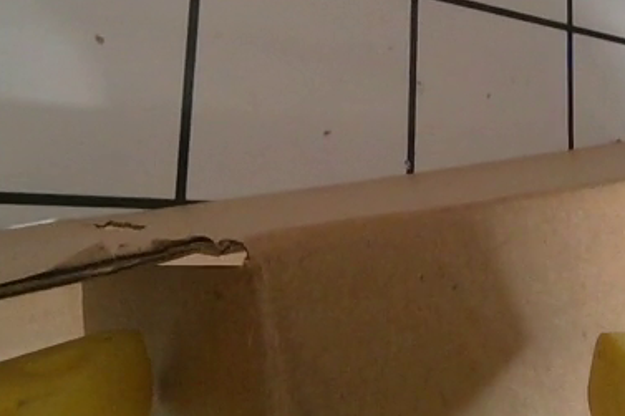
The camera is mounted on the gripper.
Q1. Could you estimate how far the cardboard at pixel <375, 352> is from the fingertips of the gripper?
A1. 0.5 cm.

